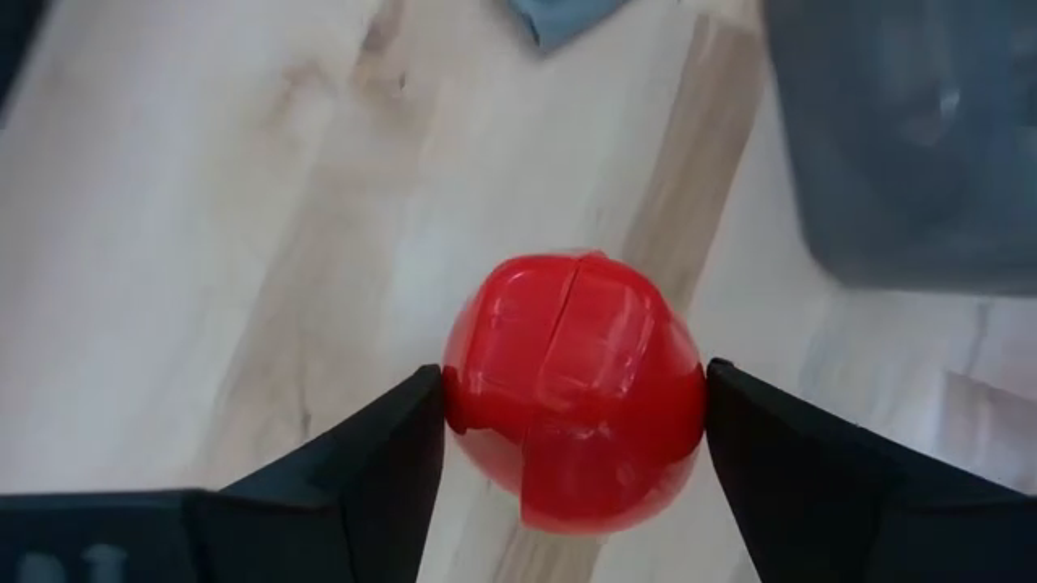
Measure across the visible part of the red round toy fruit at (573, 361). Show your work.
True size ≈ 4.9 cm
Opposite edges: (570, 255), (579, 532)
Apparent size = sqrt((579 - 570)^2 + (532 - 255)^2) = 277 px
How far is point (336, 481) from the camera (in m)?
0.061
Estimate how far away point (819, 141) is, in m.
0.158
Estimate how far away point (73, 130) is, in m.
0.164
